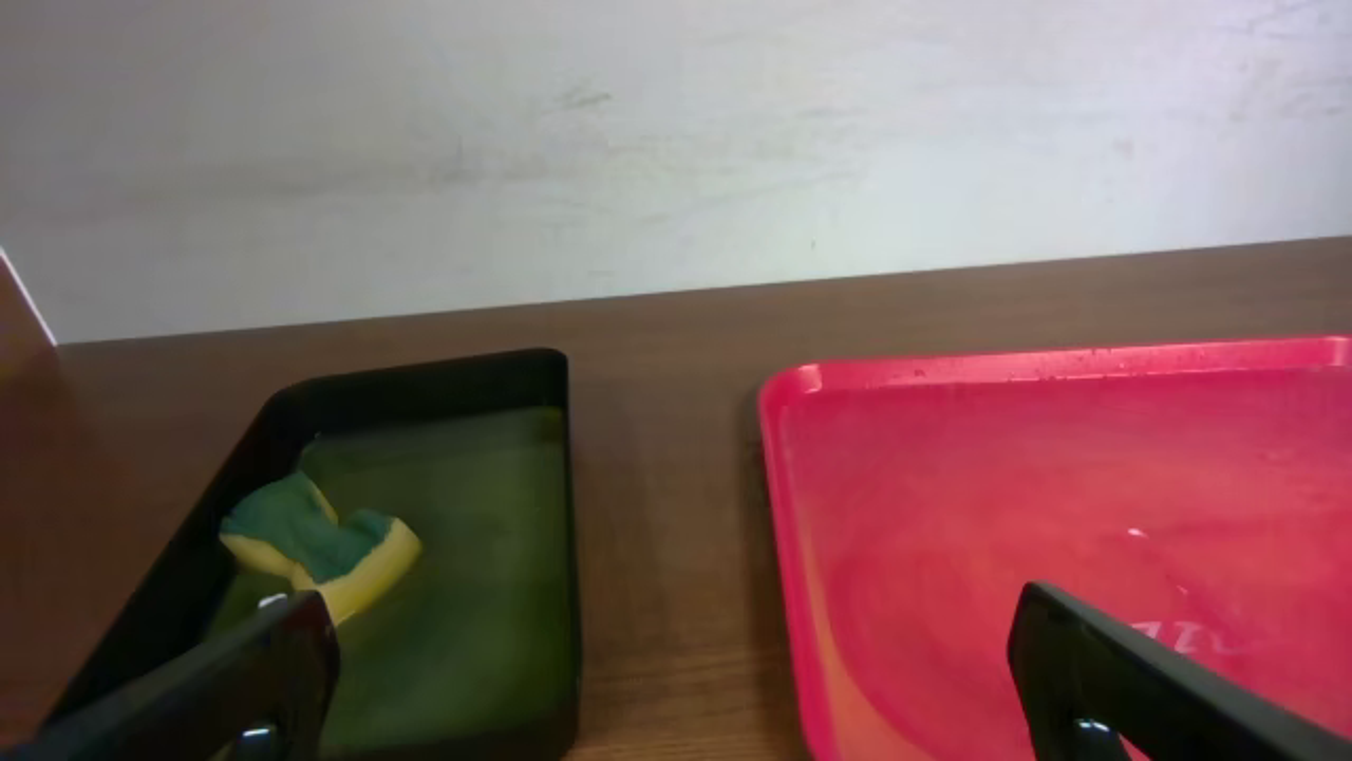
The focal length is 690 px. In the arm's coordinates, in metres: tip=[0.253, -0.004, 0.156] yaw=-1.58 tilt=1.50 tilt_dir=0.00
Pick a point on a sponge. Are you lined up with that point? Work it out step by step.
Sponge: pixel (345, 559)
Where the gripper would land if lowered straight down: below the picture
Offset right in the picture ~ -0.162 m
Offset up in the picture ~ 0.165 m
Picture right, in the arm's axes = (cos(yaw), sin(yaw)) = (cos(-1.58), sin(-1.58)) = (-0.009, -1.000)
Picture up, in the arm's axes = (-sin(yaw), cos(yaw)) = (1.000, -0.009)
Move = offset right * picture right + offset up * picture up = -0.162 * (-0.009, -1.000) + 0.165 * (1.000, -0.009) = (0.166, 0.161) m
New position = tip + move = (0.253, -0.004) + (0.166, 0.161) = (0.419, 0.157) m
Length of the move = sqrt(0.166**2 + 0.161**2) = 0.231 m
Lined up (within 0.02 m)? 0.231 >= 0.02, so no
